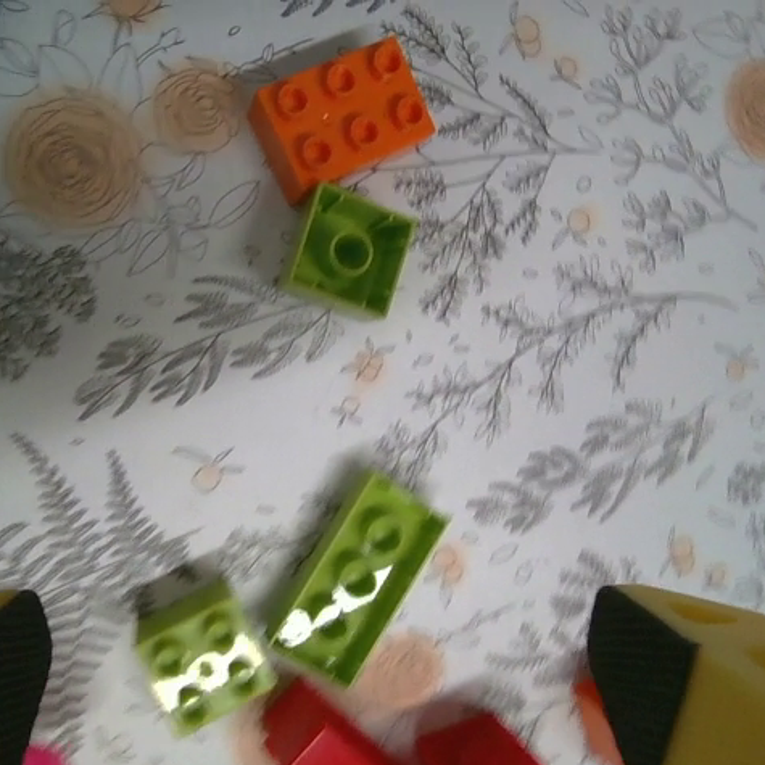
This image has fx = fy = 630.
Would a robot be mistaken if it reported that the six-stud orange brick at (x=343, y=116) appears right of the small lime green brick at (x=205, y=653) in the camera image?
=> No
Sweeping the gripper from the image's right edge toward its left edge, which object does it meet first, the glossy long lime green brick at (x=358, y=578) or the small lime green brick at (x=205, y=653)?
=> The glossy long lime green brick
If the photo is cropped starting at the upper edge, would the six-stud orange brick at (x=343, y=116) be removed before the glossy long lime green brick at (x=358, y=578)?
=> Yes
